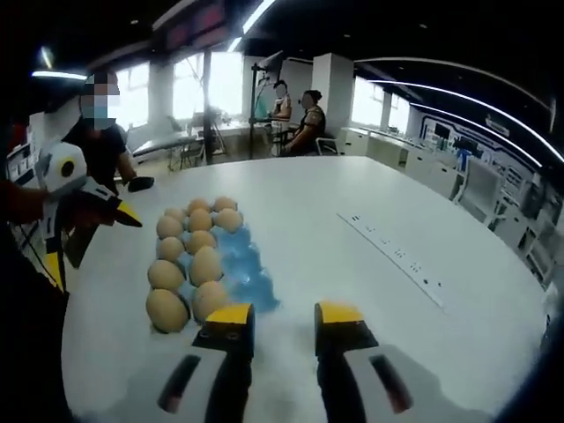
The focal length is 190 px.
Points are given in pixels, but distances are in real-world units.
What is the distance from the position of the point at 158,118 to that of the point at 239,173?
413.2 cm

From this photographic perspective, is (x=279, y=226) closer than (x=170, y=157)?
Yes

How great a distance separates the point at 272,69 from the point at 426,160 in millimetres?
2125

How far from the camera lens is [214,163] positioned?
2.791 ft

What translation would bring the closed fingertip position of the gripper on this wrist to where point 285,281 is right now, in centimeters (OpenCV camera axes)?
(-1.1, 2.9, 11.1)

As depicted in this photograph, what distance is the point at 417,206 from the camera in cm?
47.4

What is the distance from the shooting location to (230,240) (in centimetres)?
25.8

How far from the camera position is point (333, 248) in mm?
299

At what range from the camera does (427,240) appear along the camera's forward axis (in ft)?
1.08

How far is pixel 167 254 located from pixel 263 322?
0.14 m

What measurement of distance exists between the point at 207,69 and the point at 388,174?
0.95 metres

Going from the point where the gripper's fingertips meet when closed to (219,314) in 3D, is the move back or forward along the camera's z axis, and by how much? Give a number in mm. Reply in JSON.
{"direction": "back", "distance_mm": 43}

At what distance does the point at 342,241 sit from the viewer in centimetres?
32.0

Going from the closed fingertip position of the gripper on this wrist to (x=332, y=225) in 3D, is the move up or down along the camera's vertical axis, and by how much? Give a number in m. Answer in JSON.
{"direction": "up", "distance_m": 0.042}

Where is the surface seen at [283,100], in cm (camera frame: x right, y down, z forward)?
(-1.9, -174.1, 236.2)

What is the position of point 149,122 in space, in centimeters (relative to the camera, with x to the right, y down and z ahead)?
(-301.8, -215.1, 291.0)

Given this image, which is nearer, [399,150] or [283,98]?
[283,98]

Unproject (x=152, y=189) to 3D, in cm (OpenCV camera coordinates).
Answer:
(-40.9, -8.8, 46.3)

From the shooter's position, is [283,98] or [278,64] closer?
[278,64]

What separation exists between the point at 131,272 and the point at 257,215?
26.4cm

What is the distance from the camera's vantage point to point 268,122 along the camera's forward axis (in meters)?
1.94

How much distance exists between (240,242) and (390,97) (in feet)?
22.43

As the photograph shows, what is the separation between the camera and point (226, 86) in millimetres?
3287

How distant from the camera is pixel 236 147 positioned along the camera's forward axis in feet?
6.52

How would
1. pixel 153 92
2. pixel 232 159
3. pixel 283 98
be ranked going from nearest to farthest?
pixel 232 159
pixel 283 98
pixel 153 92

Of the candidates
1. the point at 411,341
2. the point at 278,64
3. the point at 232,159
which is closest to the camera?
the point at 411,341

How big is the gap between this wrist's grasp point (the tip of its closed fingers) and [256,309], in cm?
6.7
